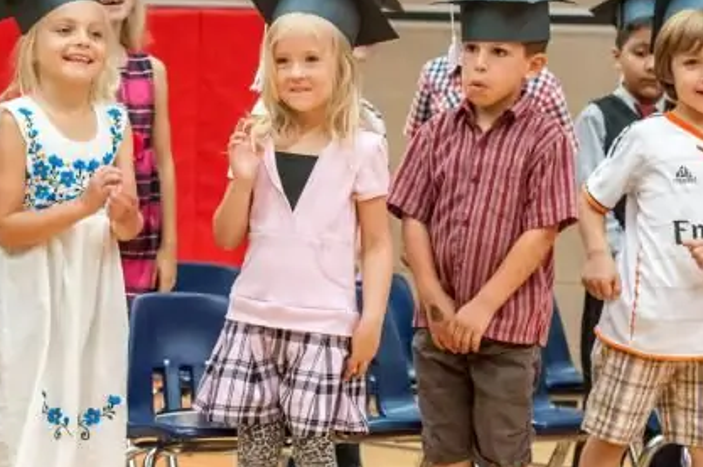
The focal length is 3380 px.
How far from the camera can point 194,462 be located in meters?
13.6

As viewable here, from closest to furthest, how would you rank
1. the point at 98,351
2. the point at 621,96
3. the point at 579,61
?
the point at 98,351, the point at 621,96, the point at 579,61

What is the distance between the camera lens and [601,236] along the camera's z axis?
920 centimetres

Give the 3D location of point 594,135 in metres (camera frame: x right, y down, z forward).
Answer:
(0.78, -0.31, 10.84)

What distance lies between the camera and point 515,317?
8820 mm

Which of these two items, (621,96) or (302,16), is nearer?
(302,16)

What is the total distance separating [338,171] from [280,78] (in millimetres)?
273

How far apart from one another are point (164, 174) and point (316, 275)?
1.97 metres

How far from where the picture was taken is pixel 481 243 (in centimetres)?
887

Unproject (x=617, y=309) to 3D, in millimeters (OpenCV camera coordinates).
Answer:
(729, 208, 9244)

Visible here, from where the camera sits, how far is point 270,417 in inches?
329

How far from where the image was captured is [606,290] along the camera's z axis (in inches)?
358

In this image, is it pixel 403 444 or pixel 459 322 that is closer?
pixel 459 322

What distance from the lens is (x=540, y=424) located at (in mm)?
9643

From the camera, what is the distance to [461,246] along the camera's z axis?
891 cm

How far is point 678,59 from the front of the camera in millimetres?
9313

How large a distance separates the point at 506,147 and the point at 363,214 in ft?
1.73

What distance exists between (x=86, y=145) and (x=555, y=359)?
12.1 feet

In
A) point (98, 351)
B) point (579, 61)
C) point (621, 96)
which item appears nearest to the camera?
point (98, 351)

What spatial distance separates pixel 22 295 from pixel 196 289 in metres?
3.53

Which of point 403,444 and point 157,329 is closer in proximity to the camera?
point 157,329

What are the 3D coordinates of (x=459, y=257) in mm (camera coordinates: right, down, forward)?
(285, 62, 8918)

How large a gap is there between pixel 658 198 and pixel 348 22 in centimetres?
110
